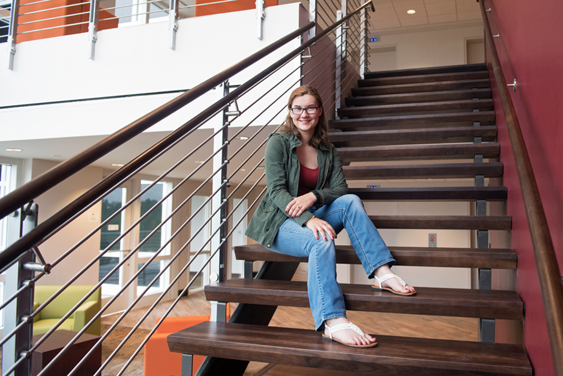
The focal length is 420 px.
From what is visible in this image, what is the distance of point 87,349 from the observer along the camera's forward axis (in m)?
3.64

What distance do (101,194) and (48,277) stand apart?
19.5ft

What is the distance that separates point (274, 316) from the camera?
7.20 metres

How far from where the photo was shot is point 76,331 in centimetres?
451

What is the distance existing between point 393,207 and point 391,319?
2456mm

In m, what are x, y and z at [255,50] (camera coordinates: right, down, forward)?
(-0.19, -1.01, 3.05)

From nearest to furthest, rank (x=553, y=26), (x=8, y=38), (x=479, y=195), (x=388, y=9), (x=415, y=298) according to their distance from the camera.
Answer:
(x=553, y=26), (x=415, y=298), (x=479, y=195), (x=8, y=38), (x=388, y=9)

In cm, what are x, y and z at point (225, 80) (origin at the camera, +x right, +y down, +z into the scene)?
(-23, -44, 169)

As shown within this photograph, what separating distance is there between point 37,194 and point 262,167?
5.93 meters

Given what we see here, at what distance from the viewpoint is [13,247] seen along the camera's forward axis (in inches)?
30.3

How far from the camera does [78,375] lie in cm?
317

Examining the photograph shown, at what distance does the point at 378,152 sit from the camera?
103 inches

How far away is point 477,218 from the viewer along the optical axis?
1860 millimetres

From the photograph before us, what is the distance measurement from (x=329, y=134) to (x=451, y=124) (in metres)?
0.96

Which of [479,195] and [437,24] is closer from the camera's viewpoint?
[479,195]

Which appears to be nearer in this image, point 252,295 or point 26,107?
point 252,295

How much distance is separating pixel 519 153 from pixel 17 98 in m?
4.15

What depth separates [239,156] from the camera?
208 inches

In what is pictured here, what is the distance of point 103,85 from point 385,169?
248 cm

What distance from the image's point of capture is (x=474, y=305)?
4.50 feet

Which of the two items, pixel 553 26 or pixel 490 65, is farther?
pixel 490 65

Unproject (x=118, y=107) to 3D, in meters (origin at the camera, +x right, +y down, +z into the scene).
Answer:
(-1.36, -0.67, 3.45)

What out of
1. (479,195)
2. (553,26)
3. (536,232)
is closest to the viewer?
(536,232)
